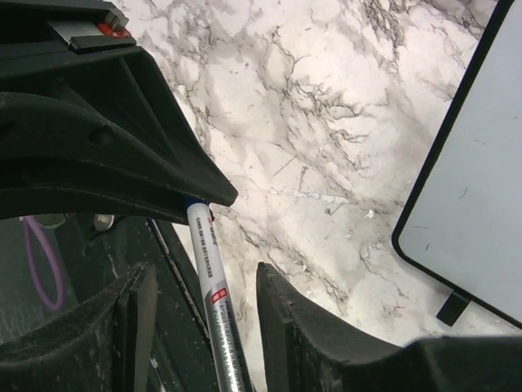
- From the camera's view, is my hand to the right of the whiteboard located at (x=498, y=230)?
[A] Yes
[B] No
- B
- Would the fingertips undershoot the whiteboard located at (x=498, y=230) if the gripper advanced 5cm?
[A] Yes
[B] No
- A
